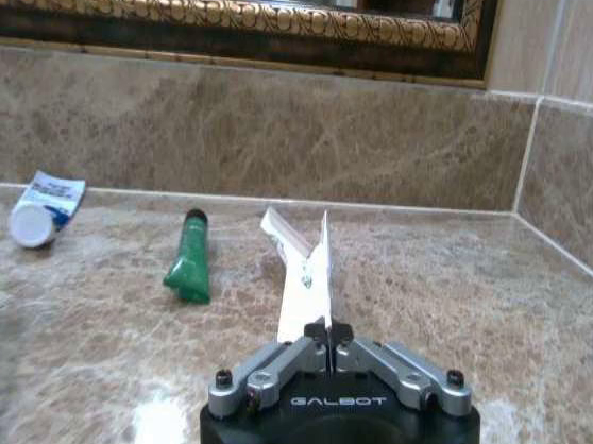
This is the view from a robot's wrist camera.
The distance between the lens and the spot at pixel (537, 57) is 430 mm.
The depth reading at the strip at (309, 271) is 255 mm.
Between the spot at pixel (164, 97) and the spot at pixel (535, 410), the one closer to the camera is the spot at pixel (535, 410).
